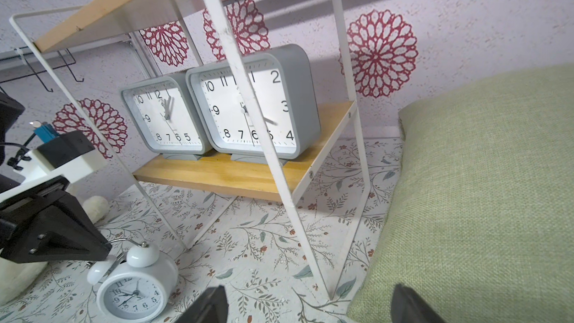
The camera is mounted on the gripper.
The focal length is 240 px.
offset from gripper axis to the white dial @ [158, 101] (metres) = left 0.21 / up 0.02
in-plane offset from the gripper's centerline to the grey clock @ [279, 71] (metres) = left 0.03 / up 0.06
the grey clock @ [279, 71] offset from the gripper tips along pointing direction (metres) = 0.16
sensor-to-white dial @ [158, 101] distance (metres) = 0.33
